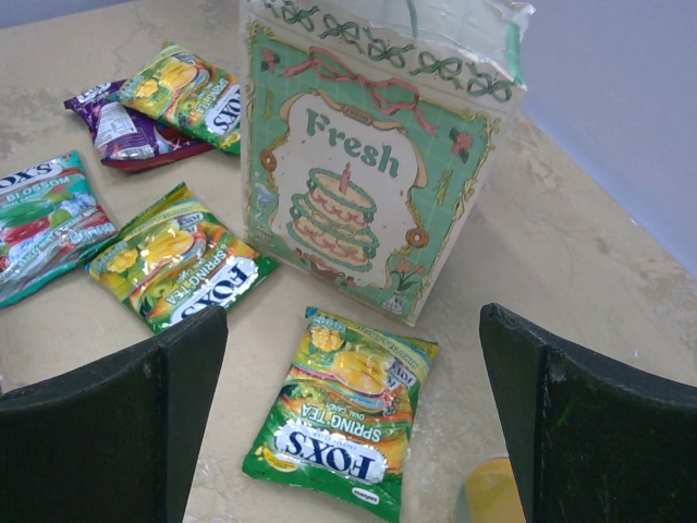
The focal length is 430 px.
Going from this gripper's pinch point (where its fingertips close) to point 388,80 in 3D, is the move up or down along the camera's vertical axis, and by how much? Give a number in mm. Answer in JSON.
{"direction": "up", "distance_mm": 132}

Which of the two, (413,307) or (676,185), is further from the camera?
(676,185)

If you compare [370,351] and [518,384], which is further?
[370,351]

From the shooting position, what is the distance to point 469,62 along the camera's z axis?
244mm

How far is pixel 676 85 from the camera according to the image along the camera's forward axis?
46.5cm

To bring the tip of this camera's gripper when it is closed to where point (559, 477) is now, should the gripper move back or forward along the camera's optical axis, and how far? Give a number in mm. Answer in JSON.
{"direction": "back", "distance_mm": 57}

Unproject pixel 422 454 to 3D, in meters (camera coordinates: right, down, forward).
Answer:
(0.060, 0.171, 0.389)

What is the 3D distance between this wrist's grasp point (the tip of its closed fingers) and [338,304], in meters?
0.304

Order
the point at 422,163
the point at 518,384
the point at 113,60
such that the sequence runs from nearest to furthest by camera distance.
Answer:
the point at 518,384 → the point at 422,163 → the point at 113,60

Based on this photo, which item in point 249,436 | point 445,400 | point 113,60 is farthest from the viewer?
point 113,60

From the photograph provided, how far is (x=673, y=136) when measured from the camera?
48.7 cm

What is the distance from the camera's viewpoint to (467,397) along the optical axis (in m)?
0.418

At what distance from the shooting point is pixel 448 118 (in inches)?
10.44

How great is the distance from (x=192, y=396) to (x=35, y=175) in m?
0.479

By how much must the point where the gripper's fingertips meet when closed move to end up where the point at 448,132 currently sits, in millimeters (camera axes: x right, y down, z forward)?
(60, -101, 121)

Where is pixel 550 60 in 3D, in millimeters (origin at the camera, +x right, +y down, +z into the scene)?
(266, -283, 578)

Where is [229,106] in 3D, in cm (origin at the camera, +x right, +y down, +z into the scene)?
(-16.0, -20.3, 53.8)

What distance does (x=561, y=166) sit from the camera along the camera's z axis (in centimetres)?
58.4

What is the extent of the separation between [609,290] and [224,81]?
54.0 centimetres

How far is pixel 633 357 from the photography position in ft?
1.492

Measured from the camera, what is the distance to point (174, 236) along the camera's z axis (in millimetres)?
442

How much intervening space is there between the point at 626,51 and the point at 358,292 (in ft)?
1.394

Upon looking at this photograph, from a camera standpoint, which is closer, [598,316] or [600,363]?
[600,363]

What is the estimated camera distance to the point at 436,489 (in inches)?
14.78

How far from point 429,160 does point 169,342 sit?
227 mm

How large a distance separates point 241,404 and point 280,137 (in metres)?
0.241

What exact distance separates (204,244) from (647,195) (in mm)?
541
